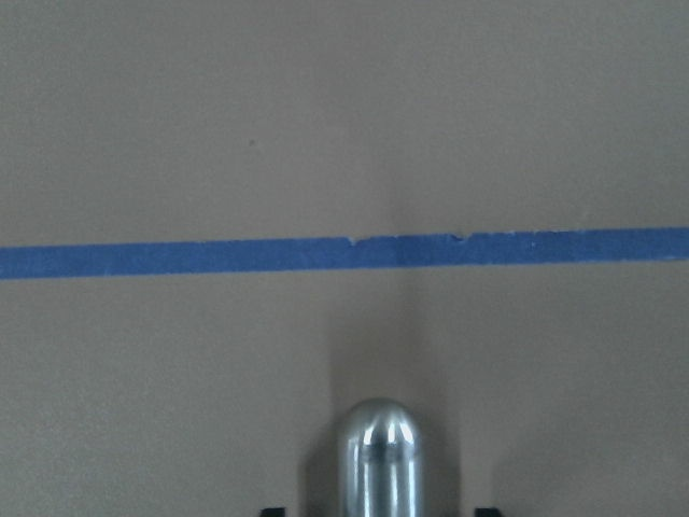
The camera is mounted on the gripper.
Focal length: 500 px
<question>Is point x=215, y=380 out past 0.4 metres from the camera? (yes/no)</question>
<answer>no</answer>
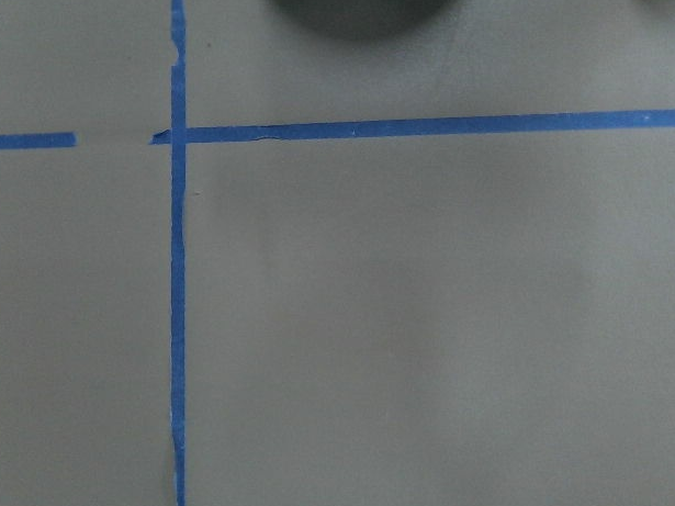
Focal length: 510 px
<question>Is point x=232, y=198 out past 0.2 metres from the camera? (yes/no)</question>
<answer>yes</answer>
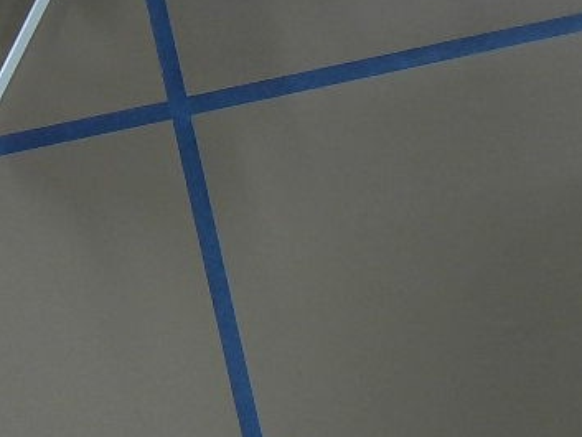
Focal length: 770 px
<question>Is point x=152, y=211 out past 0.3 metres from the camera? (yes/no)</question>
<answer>yes</answer>
